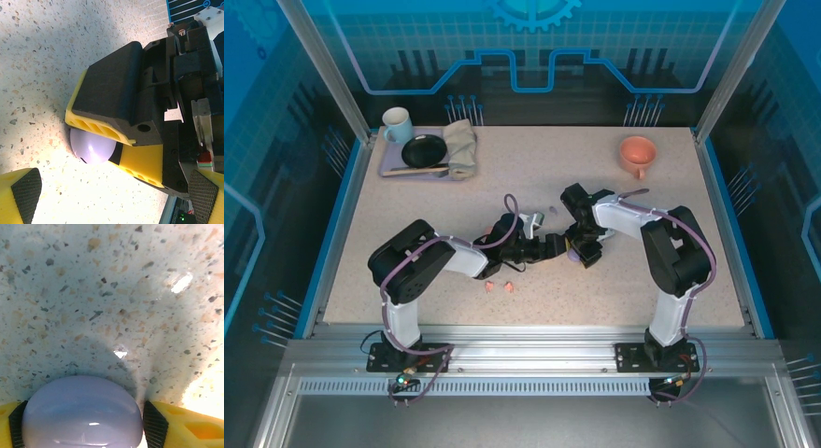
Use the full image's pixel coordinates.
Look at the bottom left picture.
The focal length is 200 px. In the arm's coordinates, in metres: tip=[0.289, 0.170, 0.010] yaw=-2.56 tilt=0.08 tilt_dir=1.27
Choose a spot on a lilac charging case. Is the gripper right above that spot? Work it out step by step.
Lilac charging case: at (82, 415)
Spot straight below the gripper: (86, 412)
Gap right in the image ≈ 0.000 m
Gap up in the image ≈ 0.016 m
Image right, in the arm's axes = (cos(yaw), sin(yaw)) = (cos(-2.56), sin(-2.56)) = (-0.836, -0.549)
Image up, in the arm's axes = (-sin(yaw), cos(yaw)) = (0.549, -0.836)
Move = gap right × image right + gap up × image up = 0.000 × (-0.836, -0.549) + 0.016 × (0.549, -0.836) = (0.009, -0.013) m
New position = tip + move = (0.289, 0.170) + (0.009, -0.013) = (0.298, 0.157) m
Length of the move = √(0.009² + (-0.013)²) = 0.016 m
Lined up (within 0.02 m)? 0.016 < 0.02, so yes
